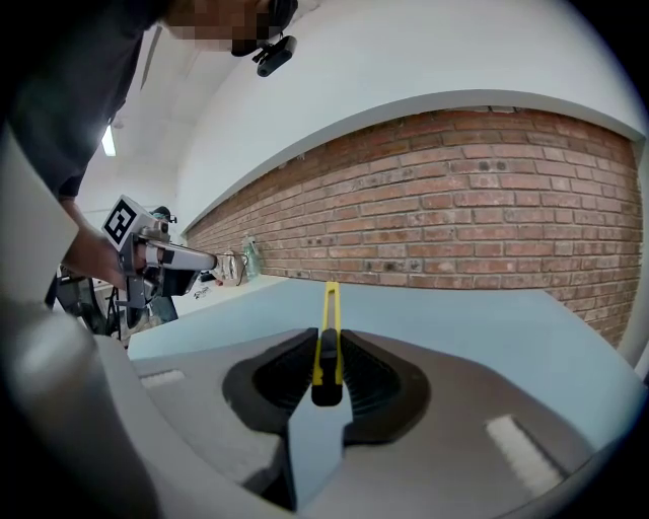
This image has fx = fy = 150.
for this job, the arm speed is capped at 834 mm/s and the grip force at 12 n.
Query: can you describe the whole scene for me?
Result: a gripper with dark jaws fills the lower part of the view, with a yellow and black item in the middle. past it there's a pale blue surface and a brick wall set into a white one. on the left, a person in a dark top has an arm near another device with a black and white square marker on it.
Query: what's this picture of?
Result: it's a fisheye view from a gripper with something yellow between its dark jaws, with a person on the left and a brick wall behind.
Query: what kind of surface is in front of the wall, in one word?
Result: table
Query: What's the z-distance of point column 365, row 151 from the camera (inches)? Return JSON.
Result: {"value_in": 21.3}
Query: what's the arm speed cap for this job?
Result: the arm speed is capped at 834 mm/s.
